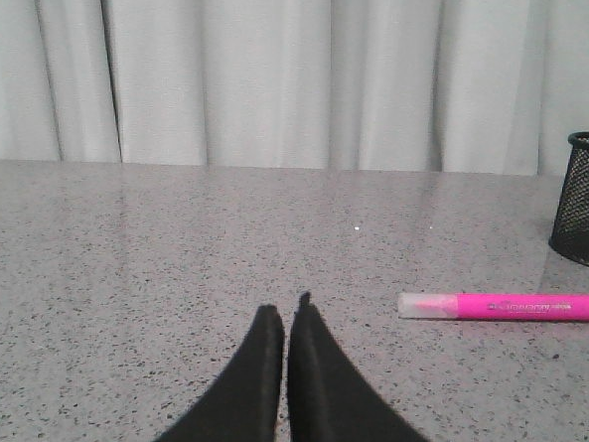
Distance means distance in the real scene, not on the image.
Pixel 230,173 and pixel 52,236 sit about 9.4 in from each other.
Measured point to point, pixel 91,82 and pixel 260,384 are 22.6 in apart.
The distance between the lens and pixel 523,96 is 24.6 in.
The Euclidean distance from pixel 86,369 to pixel 200,52 measures 16.9 in.
Along the camera's viewing axis, pixel 200,52 is 23.0 in out.
The camera sees pixel 230,173 at a depth of 23.6 in.
From the lens, pixel 52,236 is about 16.1 in away.
